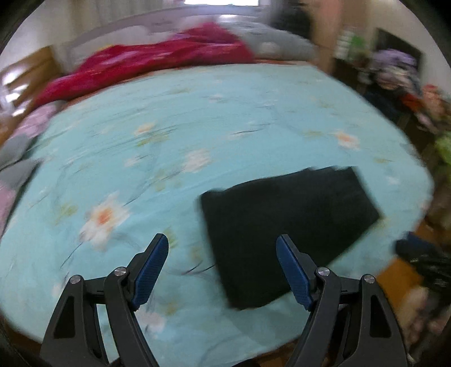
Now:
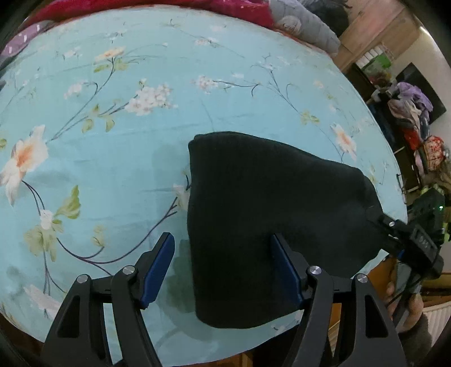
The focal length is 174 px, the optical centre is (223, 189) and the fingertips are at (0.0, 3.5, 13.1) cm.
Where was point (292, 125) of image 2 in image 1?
[299, 146]
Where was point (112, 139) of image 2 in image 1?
[183, 193]
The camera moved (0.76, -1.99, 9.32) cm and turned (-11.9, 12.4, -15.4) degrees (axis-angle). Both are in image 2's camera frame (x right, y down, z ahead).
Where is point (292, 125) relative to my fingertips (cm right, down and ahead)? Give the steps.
In image 1: (299, 146)
Lens distortion: too large to triangulate
Depth ≈ 25.3 cm
Right of the camera ≈ 11.3 cm
Down from the camera ≈ -10.5 cm
From the fingertips = (right, down, depth) − fingertips = (11.3, -10.5, 25.3) − (0.0, 3.5, 13.1) = (11.3, -14.0, 12.2) cm
Between the fingers? no
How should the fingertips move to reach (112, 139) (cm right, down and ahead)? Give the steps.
In image 1: (183, 193)
Lens distortion: too large to triangulate
Depth ≈ 15.2 cm
Right of the camera ≈ -11.9 cm
Down from the camera ≈ -5.4 cm
From the fingertips = (right, down, depth) − fingertips = (-11.9, -5.4, 15.2) − (0.0, 3.5, 13.1) = (-11.9, -8.9, 2.1) cm
Between the fingers? no
